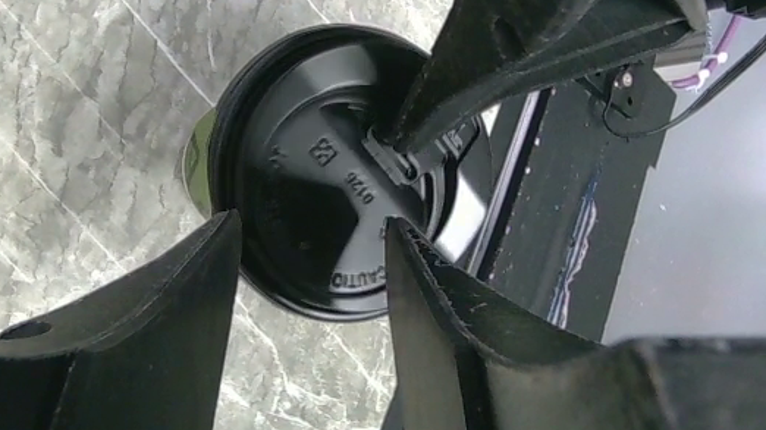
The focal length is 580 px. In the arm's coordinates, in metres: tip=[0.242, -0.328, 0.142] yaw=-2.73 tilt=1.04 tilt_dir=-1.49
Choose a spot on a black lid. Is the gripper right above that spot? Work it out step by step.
Black lid: at (292, 163)
Spot straight below the gripper: (295, 225)
Gap right in the image ≈ -0.001 m
Gap up in the image ≈ 0.017 m
Image right, in the arm's axes = (cos(yaw), sin(yaw)) = (cos(-2.73), sin(-2.73)) = (-0.916, -0.400)
Image up, in the arm's axes = (-sin(yaw), cos(yaw)) = (0.400, -0.916)
Move = gap right × image right + gap up × image up = -0.001 × (-0.916, -0.400) + 0.017 × (0.400, -0.916) = (0.008, -0.015) m
Goal = tip + move = (0.242, -0.328) + (0.008, -0.015) = (0.250, -0.343) m
Distance to move = √(0.008² + (-0.015)²) = 0.017 m
Lined up (within 0.02 m)? 0.017 < 0.02, so yes
